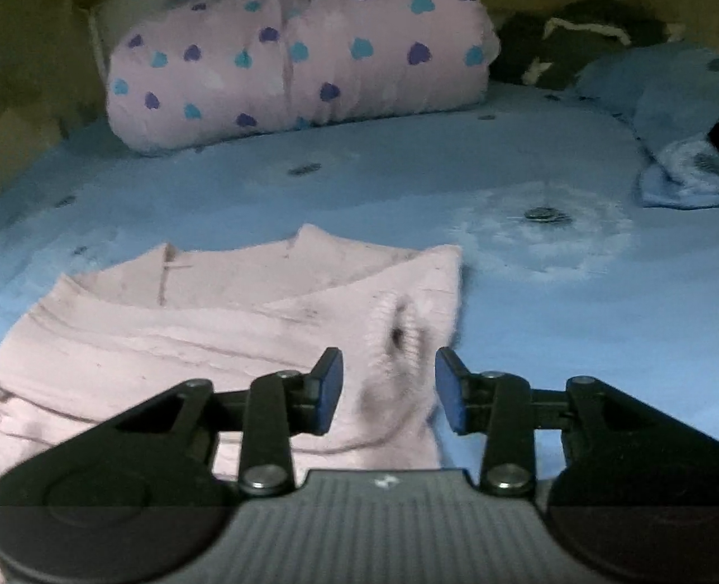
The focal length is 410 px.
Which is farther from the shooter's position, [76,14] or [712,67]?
[76,14]

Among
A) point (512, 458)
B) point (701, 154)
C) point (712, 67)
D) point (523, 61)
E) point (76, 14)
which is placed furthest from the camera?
point (76, 14)

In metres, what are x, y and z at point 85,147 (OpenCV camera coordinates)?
(-0.965, -0.471, 1.147)

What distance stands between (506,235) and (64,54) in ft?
5.310

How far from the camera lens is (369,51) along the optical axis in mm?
642

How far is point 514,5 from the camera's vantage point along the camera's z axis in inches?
38.11

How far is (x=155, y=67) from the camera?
707mm

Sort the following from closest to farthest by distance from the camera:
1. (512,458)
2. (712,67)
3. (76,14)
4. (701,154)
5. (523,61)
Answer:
(512,458) → (701,154) → (712,67) → (523,61) → (76,14)

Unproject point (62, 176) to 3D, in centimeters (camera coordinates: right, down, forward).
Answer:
(-87.6, -31.1, 94.8)

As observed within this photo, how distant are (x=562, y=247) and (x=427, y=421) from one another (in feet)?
0.656

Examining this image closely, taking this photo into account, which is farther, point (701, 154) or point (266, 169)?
point (266, 169)

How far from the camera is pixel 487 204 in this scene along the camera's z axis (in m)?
0.395

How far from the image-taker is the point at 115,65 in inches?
28.22

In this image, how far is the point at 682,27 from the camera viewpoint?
1.952ft

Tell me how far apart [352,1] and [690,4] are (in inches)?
30.69

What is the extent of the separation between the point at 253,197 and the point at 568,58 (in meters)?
0.795

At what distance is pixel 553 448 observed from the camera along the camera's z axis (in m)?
0.166

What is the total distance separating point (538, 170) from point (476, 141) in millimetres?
153

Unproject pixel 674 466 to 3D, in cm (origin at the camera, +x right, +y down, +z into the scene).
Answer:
(4.9, 3.0, 4.8)

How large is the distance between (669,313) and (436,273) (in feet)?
0.558

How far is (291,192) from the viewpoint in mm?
531

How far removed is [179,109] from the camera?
749 millimetres
